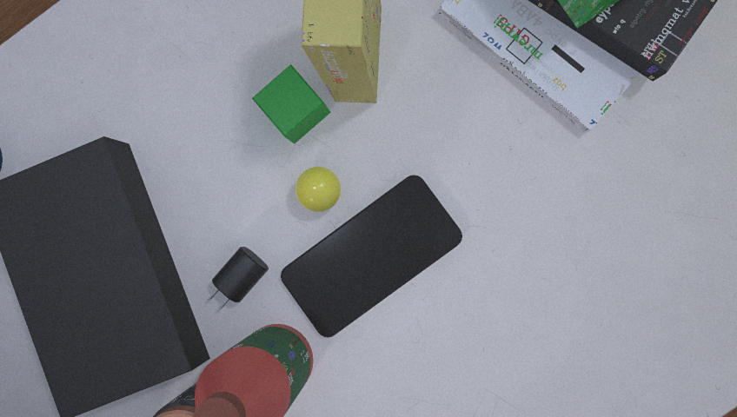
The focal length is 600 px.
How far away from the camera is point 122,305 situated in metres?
0.501

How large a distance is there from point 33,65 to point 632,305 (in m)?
0.590

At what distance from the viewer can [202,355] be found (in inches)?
20.73

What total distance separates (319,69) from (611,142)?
0.269 meters

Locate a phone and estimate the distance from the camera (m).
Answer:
(371, 255), 0.527 m

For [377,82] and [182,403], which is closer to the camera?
[182,403]

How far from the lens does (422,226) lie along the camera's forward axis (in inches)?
20.64

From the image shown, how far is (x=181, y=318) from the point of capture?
0.515 metres

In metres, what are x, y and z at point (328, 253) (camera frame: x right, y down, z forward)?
(-0.036, 0.040, 0.529)

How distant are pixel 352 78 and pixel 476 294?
0.720ft

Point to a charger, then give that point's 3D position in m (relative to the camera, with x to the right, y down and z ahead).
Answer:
(239, 275), at (-0.112, 0.058, 0.516)

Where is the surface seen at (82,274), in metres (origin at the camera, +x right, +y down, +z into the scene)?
(-0.243, 0.056, 0.504)

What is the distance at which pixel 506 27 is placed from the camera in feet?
1.694

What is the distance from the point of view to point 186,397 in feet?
1.519

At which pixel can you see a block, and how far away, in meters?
[291, 104], 0.499 meters

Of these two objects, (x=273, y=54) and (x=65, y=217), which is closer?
(x=65, y=217)

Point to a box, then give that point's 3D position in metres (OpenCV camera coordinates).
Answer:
[96, 277], at (-0.230, 0.058, 0.503)

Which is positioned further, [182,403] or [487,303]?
[487,303]

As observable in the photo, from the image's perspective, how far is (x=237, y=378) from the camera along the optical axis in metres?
0.398

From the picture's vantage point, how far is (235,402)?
373 millimetres

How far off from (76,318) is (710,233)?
54.8cm
